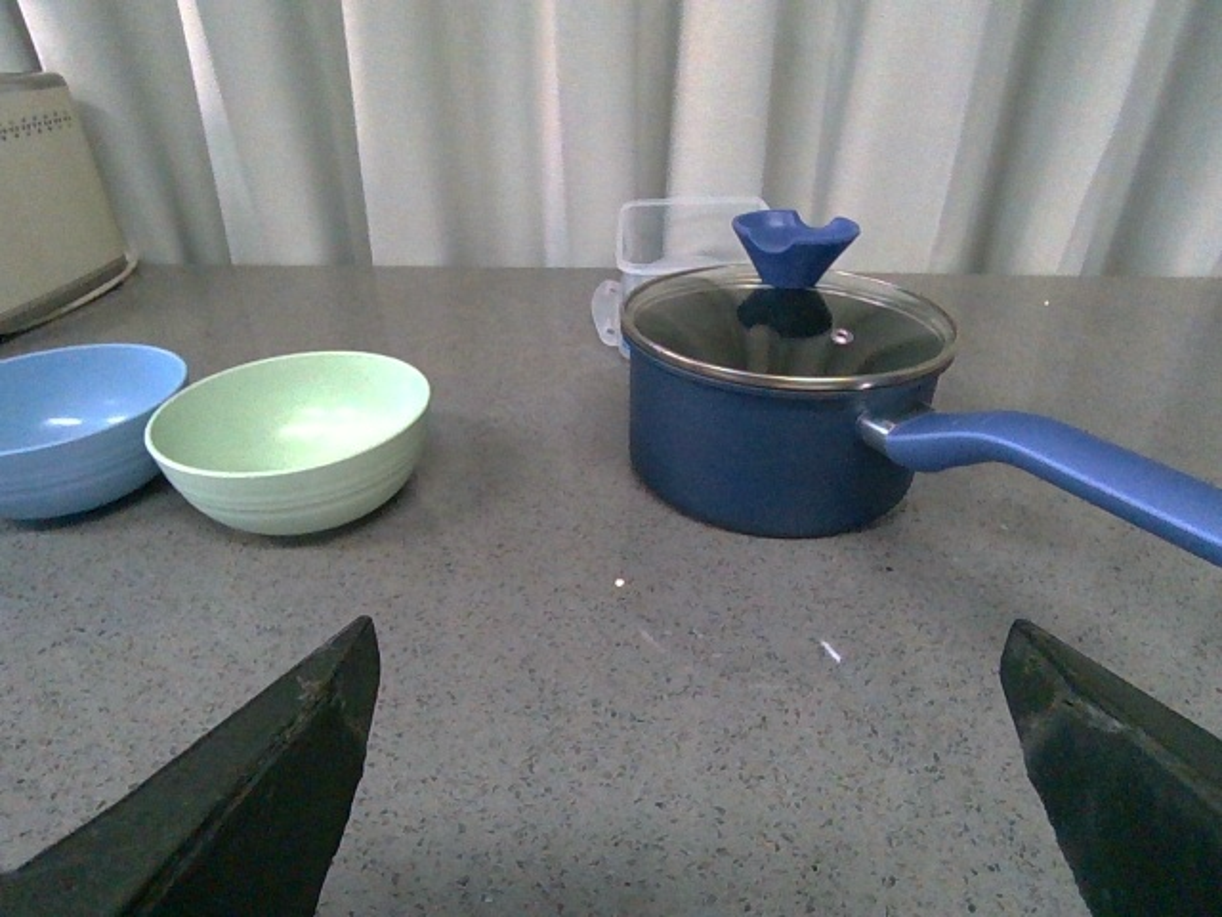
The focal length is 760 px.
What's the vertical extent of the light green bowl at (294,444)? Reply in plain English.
I'd say 0.056 metres.
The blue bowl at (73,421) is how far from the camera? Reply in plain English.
Roughly 0.456 metres from the viewpoint.
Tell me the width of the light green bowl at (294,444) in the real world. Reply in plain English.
0.126 metres wide.
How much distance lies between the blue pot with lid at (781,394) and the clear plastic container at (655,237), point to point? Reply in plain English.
My estimate is 0.480 metres.
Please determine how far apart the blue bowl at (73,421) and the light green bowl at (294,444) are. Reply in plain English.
Best guess: 0.146 metres.
